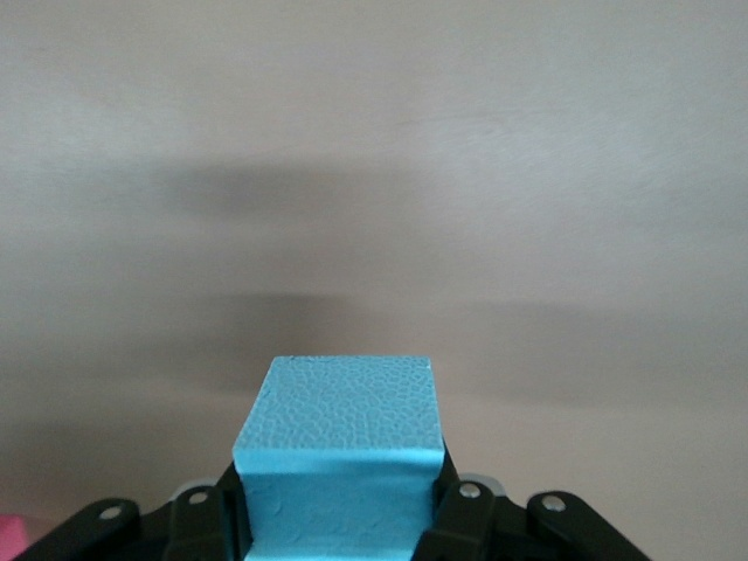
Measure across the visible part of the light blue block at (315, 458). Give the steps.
Physical span: about 5.6 cm
Edge pixels: (234, 458), (443, 458)
Apparent span = 443 - 234 = 209 px
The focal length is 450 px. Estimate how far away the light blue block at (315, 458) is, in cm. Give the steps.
Distance = focal length * physical span / apparent span = 450 * 5.6 / 209 = 12.1 cm
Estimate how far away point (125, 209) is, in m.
0.286
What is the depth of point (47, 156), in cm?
28.0
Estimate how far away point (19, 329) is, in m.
0.309
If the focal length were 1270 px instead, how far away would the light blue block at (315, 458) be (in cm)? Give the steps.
Distance = focal length * physical span / apparent span = 1270 * 5.6 / 209 = 34.0 cm
